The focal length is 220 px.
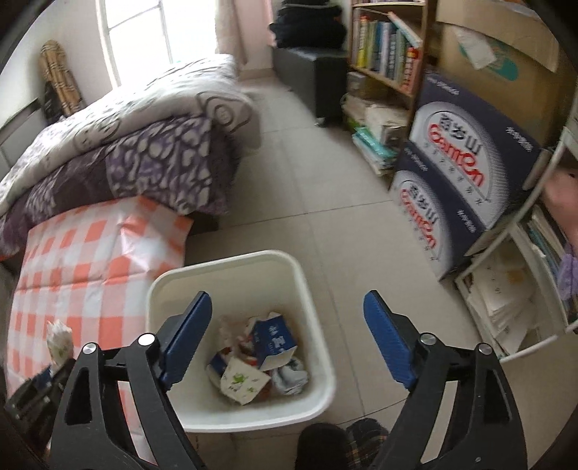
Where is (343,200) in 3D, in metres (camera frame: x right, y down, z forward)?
(0.184, -0.124, 0.736)

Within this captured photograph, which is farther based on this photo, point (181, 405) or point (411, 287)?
point (411, 287)

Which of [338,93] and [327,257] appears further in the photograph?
[338,93]

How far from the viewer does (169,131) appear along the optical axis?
402 millimetres

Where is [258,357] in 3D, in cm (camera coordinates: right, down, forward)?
(-5.6, 21.9, 35.9)

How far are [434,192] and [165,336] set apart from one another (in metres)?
0.63

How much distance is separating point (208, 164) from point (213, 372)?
1.426 ft

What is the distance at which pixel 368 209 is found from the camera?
0.71 m

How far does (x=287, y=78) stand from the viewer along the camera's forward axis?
53.14 inches

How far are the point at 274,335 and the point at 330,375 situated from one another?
190 millimetres

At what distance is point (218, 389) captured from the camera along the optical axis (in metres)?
0.37

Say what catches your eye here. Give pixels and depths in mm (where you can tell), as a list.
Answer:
- boxes [459, 170]: 398 mm
- bin [277, 295]: 355 mm
- blue carton [273, 340]: 369 mm
- wad [60, 342]
- white printed paper scrap [244, 383]: 350 mm
- checked cloth [90, 253]

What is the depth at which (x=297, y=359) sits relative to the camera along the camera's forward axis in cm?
36.8

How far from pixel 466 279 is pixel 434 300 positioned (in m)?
0.11

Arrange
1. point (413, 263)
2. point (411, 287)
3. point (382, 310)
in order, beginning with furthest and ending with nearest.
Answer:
point (413, 263), point (411, 287), point (382, 310)

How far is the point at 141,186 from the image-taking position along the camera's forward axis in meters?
0.43

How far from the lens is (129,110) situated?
0.40 meters

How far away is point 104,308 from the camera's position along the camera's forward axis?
0.819 ft
